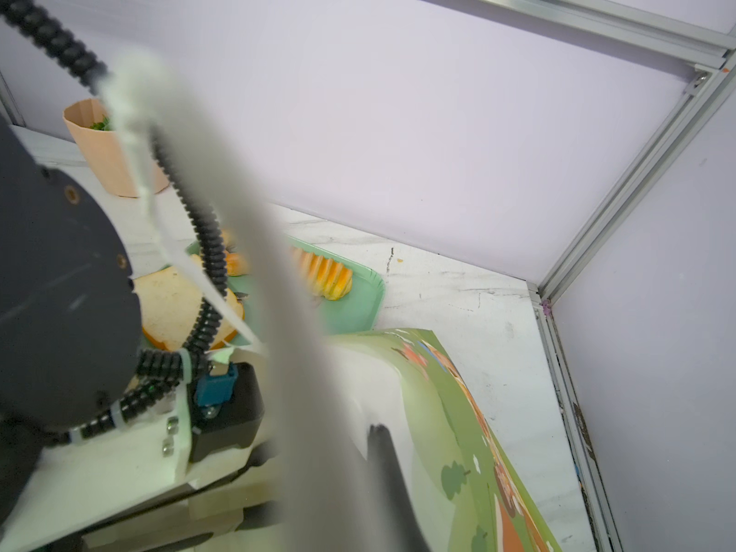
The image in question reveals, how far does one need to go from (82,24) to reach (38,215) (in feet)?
2.403

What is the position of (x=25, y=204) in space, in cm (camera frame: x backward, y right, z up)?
(-6.4, -7.2, 1.4)

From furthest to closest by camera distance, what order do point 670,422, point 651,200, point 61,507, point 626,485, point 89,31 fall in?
point 89,31
point 651,200
point 626,485
point 670,422
point 61,507

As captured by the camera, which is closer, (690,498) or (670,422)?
(690,498)

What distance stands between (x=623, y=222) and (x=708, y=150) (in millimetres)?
132

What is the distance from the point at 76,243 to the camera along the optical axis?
0.250 ft

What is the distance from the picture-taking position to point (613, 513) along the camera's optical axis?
16.00 inches

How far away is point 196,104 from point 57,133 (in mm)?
382

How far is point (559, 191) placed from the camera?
1.743 ft

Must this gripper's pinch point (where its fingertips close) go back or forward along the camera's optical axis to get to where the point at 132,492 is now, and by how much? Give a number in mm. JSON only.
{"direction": "forward", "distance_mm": 26}

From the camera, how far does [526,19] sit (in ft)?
1.310

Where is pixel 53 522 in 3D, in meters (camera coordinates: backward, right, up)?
(-0.110, -0.111, -0.081)

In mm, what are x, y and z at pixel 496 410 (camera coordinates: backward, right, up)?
(-419, 171, -168)

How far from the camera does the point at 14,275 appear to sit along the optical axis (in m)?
0.060

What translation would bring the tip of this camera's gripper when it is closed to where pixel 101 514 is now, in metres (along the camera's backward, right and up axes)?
(-0.020, -0.097, -0.035)

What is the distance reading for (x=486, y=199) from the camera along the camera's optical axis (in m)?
0.564

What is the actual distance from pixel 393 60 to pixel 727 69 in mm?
412

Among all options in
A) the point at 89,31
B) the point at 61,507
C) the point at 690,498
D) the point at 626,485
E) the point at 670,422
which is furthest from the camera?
the point at 89,31

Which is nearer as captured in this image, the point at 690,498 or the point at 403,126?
the point at 690,498

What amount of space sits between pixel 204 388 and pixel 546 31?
1.764 ft

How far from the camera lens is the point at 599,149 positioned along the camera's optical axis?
1.578 feet

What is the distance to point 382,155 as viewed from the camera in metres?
0.552

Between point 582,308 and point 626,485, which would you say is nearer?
point 626,485

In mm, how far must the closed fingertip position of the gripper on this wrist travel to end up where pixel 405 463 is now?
67

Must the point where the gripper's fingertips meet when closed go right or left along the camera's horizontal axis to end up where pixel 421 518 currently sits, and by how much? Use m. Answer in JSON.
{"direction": "right", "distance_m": 0.025}

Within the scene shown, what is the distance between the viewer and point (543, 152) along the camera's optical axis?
497 millimetres

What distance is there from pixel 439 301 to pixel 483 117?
28.6 cm
